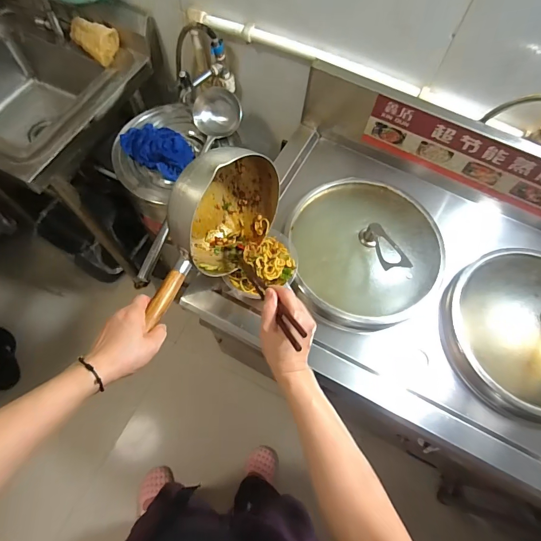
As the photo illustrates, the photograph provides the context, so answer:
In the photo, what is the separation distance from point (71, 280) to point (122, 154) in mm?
678

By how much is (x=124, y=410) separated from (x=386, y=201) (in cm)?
112.8

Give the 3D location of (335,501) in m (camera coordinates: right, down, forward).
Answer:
(0.067, 0.238, 0.366)

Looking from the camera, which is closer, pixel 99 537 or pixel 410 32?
pixel 410 32

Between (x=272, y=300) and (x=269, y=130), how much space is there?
688 mm

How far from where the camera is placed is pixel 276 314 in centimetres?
46.7

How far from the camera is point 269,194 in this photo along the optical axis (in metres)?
0.625

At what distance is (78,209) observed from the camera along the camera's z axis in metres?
0.960

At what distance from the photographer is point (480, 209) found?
1.368 m

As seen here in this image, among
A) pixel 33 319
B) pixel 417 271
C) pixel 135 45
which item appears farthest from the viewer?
pixel 33 319

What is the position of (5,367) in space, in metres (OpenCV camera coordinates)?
(-0.952, 0.350, 1.307)

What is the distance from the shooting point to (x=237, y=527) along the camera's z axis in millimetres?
452

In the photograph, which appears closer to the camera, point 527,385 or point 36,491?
point 527,385

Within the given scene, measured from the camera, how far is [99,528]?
1.165 metres

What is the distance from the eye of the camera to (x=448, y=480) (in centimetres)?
116.4

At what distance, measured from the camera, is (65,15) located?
0.910 meters

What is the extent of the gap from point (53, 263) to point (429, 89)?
1270mm

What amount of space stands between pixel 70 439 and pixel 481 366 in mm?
1233

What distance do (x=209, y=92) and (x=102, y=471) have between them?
1.233 meters

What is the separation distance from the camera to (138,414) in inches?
50.74

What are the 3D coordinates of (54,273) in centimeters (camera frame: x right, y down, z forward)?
(-77.2, 1.0, 129.9)

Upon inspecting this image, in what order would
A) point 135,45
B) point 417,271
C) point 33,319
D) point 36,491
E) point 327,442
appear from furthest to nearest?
point 33,319
point 36,491
point 135,45
point 417,271
point 327,442

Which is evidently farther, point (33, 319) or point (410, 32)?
point (33, 319)
